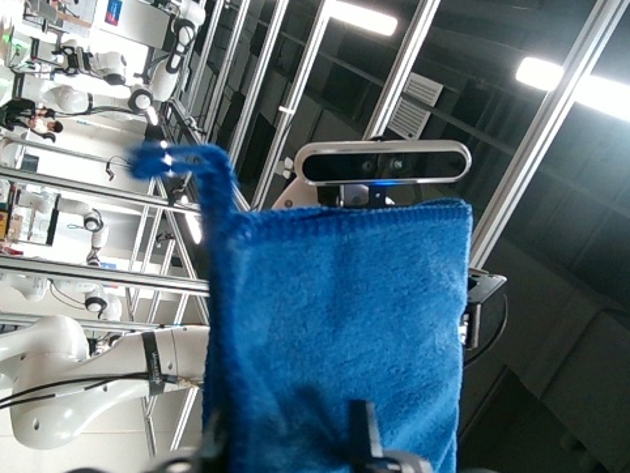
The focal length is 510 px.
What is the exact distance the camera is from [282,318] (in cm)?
14.0

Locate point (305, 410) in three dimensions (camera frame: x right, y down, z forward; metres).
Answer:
(-0.003, 0.050, 0.143)

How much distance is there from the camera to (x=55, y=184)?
1946mm

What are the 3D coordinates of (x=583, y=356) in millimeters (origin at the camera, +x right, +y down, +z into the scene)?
(1179, 525, 2163)

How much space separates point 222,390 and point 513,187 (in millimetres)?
1017

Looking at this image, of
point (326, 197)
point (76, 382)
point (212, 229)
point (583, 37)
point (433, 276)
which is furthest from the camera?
point (583, 37)

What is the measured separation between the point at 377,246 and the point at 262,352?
0.052 metres

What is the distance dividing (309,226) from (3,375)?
83.0 centimetres

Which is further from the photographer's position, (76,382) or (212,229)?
(76,382)

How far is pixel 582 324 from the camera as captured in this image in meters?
2.186

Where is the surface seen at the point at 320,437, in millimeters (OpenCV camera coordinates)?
(2, 58, 144)

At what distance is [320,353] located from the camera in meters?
0.148

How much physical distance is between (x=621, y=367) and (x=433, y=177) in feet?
6.887

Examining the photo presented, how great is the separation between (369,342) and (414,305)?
25 mm

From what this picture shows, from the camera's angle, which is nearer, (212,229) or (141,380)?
(212,229)

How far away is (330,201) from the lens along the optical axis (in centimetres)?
37.1

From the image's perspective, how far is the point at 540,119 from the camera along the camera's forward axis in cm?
100.4

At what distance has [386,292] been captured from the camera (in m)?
0.165

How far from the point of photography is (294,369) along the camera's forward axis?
14.2 cm

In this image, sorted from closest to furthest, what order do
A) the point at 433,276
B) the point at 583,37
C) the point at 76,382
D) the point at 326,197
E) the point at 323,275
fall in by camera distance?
the point at 323,275, the point at 433,276, the point at 326,197, the point at 76,382, the point at 583,37

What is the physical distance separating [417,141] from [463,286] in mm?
196

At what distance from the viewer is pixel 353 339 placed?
15.6 centimetres

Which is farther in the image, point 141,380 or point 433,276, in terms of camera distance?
point 141,380
